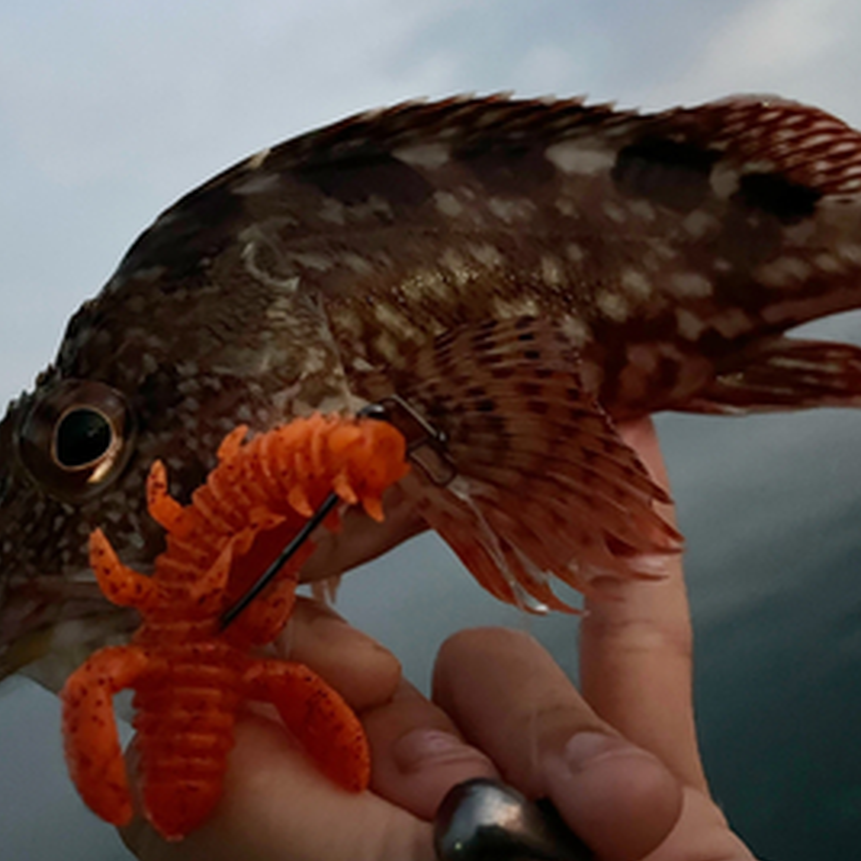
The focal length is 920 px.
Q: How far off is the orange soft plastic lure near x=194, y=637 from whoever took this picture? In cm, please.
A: 10.6
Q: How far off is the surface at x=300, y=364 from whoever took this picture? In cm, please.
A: 15.5
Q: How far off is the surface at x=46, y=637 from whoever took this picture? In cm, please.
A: 13.3
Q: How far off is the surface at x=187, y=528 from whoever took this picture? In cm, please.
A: 10.3
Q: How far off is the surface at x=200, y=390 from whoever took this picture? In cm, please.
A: 15.0
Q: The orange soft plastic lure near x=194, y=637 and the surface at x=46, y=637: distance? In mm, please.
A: 41
